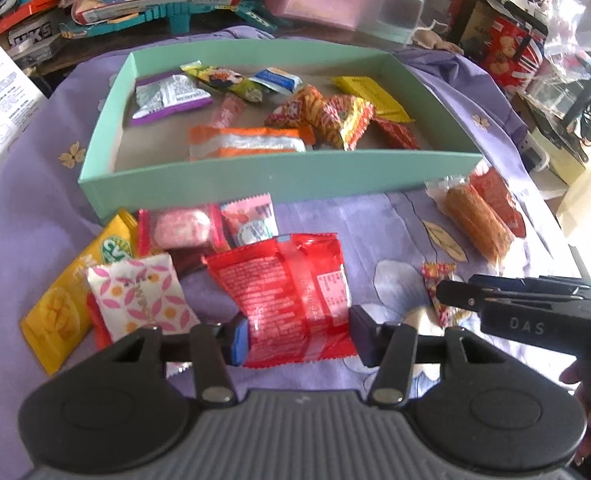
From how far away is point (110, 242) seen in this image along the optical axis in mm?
183

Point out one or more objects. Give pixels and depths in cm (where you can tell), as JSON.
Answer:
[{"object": "yellow pouch", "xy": [60, 302], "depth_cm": 15.6}, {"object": "orange-and-clear bar", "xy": [248, 142]}, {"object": "clear-wrapped pink sweet", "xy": [181, 228]}, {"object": "flat yellow packet", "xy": [373, 95]}, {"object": "purple-and-silver pack", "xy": [166, 95], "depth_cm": 26.7}, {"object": "shiny red packet", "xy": [291, 294], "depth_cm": 14.3}]

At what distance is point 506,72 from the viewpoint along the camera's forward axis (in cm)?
56.4

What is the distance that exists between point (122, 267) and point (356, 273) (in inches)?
6.86

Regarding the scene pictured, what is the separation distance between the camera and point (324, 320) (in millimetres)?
142

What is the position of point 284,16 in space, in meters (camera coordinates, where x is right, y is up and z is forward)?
(-0.025, 0.448, 0.454)

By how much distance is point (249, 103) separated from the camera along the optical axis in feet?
1.012

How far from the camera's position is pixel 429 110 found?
12.86 inches

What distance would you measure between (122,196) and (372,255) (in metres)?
0.203

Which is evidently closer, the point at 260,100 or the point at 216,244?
the point at 216,244

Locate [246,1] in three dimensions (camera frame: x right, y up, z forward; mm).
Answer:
(-102, 486, 436)

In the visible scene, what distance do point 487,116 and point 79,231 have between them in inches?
25.21

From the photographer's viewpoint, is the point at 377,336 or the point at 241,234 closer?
the point at 377,336

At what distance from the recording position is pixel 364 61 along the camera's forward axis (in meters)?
0.377

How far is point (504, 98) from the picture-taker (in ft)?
1.468

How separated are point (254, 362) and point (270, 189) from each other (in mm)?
137

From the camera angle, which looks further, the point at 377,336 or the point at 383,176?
the point at 383,176

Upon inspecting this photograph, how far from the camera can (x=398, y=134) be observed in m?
0.310
